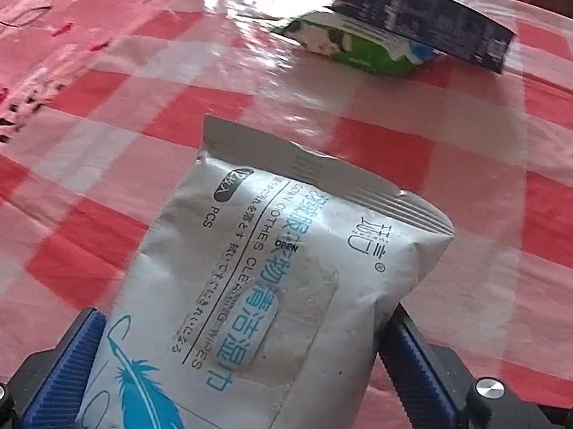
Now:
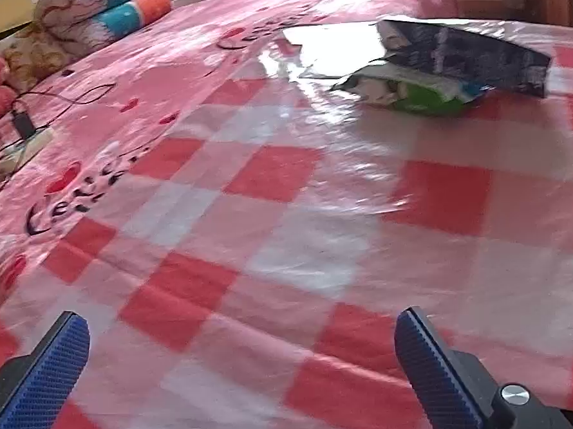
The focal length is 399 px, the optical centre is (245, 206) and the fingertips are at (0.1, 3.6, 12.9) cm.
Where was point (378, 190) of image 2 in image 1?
[306, 147]
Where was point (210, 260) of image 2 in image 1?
[121, 210]
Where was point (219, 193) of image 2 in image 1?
[137, 135]
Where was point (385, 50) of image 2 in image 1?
out of view
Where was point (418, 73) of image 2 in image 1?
[366, 27]
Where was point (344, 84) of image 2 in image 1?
[285, 28]
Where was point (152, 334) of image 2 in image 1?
[57, 291]
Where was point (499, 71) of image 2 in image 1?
[455, 38]
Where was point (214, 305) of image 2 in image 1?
[121, 263]
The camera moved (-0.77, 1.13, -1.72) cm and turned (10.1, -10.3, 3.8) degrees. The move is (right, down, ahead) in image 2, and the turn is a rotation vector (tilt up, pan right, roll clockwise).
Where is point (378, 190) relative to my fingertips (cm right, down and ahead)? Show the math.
Match in image 1: (306, 147)
Lens distortion: small
Corrected for the turn = (306, 147) rotated by (-10.1, 10.3, -3.8) degrees = (379, 210)
Parallax in y = 210 - 190 = 20 px
Pixels from centre = 210 - 206 = 4 px
Depth = (focal length · move down - pixels from centre · move ahead) / parallax = (399 · 1.13 - 4 · (-1.72)) / 20 = (450.87 - (-6.88)) / 20 = 457.75 / 20 = 22.9 cm
Right of the camera ≈ 8.0 cm
Down from the camera ≈ -1.0 cm
From the fingertips = (right, down, depth) - fingertips = (8.0, -1.0, 22.9) - (0.1, 3.6, 12.9) = (7.9, -4.6, 10.0) cm
Between the fingers? no
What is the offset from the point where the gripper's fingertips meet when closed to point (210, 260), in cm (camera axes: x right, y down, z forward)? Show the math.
Match in image 1: (121, 210)
Lens distortion: small
Corrected for the turn = (121, 210) rotated by (-10.1, 10.3, -3.8) degrees = (198, 286)
Parallax in y = 286 - 260 = 26 px
Pixels from centre = 286 - 206 = 80 px
Depth = (focal length · move down - pixels from centre · move ahead) / parallax = (399 · 1.13 - 80 · (-1.72)) / 26 = (450.87 - (-137.6)) / 26 = 588.47 / 26 = 22.6 cm
Right of the camera = (x - centre x) · depth / focal length = (210 - 245) · 22.6 / 399 = -2.0 cm
Down from the camera = (y - centre y) · depth / focal length = (260 - 206) · 22.6 / 399 = 3.1 cm
From the fingertips = (right, down, depth) - fingertips = (-2.0, 3.1, 22.6) - (0.1, 3.6, 12.9) = (-2.1, -0.5, 9.7) cm
Between the fingers? no
